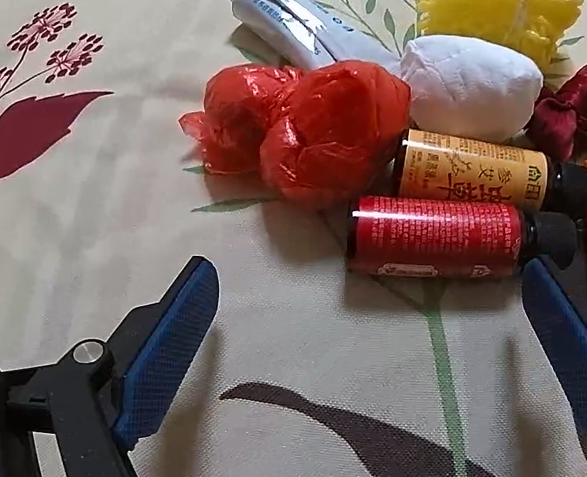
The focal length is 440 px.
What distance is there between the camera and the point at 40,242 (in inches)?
6.13

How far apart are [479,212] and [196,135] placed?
0.349ft

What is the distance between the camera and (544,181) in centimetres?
12.1

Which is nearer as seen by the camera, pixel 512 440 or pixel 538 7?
pixel 512 440

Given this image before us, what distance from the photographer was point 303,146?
4.91 inches

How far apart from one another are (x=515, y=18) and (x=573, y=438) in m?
0.16

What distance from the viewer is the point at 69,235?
6.14 inches

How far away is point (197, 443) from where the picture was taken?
0.12 meters

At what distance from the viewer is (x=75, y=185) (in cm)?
16.7

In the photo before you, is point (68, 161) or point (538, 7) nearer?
point (538, 7)

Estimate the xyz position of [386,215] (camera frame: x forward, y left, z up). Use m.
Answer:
(0.120, -0.026, 0.006)

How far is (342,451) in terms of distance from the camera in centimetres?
11.3

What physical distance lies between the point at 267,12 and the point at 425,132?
0.10 metres

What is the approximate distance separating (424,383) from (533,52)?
5.36 inches

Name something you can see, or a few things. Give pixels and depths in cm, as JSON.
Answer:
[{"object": "floral table", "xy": [86, 143], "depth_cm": 17.8}, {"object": "white wad", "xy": [469, 89], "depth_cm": 12.8}, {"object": "red bottle", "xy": [441, 239], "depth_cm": 11.7}, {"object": "orange-labelled bottle", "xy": [477, 176], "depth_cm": 12.5}, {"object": "silver tube", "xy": [285, 22], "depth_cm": 17.2}, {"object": "crumpled red bag", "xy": [298, 132], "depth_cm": 12.5}]

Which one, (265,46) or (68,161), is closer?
(68,161)

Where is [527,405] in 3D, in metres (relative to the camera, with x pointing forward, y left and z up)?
(0.111, -0.065, -0.053)

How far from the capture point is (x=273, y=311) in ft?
0.44
